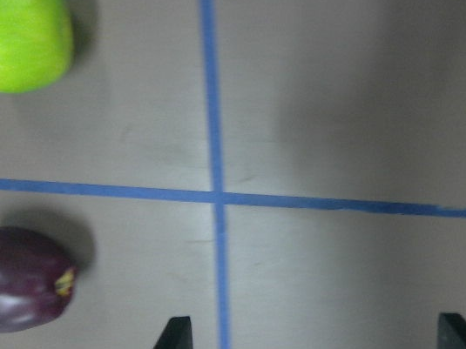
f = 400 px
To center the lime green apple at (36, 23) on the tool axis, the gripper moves 155 millimetres left and 138 millimetres up.
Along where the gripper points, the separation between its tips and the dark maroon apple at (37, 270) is 126 millimetres.
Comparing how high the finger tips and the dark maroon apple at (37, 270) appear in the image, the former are lower.
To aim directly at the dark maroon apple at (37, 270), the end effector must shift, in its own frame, down.
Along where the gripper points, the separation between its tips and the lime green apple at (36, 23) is 87 millimetres.
